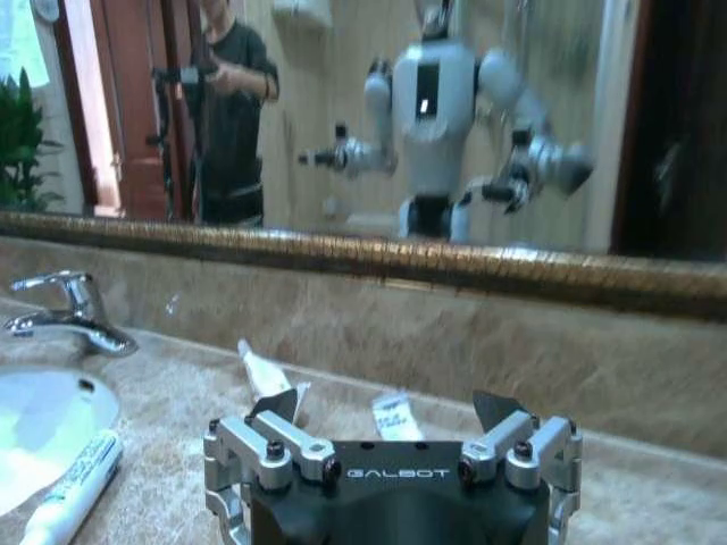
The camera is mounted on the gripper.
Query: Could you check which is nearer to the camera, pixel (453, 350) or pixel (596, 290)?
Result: pixel (596, 290)
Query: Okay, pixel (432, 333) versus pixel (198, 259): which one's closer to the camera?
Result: pixel (432, 333)
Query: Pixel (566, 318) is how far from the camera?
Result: approximately 46.4 cm
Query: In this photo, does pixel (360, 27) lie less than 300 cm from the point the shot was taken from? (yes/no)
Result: yes
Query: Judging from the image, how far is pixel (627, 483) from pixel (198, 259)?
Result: approximately 68.3 cm
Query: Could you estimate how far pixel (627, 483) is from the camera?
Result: approximately 41.5 cm
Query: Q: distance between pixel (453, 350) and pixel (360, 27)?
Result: approximately 114.7 cm
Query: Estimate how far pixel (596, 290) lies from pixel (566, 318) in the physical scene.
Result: approximately 4.3 cm
